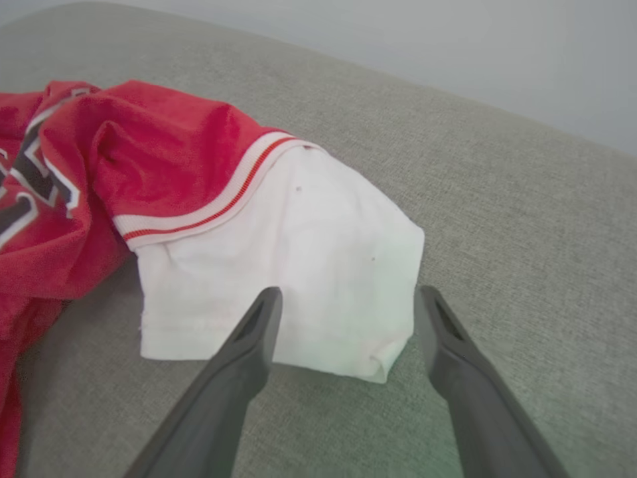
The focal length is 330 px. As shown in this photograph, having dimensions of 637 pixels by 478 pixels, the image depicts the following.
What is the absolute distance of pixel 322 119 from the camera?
0.239 m

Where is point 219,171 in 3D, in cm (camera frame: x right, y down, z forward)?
(-4.6, -3.2, 15.9)

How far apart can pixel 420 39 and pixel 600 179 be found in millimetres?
280

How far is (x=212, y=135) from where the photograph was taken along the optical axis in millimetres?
161

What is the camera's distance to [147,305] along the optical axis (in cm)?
13.4

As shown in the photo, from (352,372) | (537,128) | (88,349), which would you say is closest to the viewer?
(352,372)

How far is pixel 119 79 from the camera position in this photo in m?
0.288

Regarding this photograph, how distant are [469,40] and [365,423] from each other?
1.329 ft

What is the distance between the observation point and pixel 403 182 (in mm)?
200

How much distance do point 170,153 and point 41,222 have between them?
5.6 centimetres

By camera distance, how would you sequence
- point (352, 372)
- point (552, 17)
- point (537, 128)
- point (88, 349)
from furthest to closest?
1. point (552, 17)
2. point (537, 128)
3. point (88, 349)
4. point (352, 372)

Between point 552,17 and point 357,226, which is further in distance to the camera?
point 552,17

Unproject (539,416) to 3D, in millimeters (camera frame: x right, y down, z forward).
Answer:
(91, 73, 128)

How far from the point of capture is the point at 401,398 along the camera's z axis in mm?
136

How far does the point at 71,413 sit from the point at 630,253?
0.291 m

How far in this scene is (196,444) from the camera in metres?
0.062

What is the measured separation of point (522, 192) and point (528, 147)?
49mm

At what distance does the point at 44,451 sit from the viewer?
0.143 meters

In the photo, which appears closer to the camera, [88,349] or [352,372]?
[352,372]

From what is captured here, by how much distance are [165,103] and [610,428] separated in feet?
0.802

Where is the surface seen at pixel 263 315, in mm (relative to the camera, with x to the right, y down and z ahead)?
(-16, 22, 95)

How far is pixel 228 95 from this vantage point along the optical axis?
0.850 feet

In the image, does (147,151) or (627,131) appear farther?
(627,131)
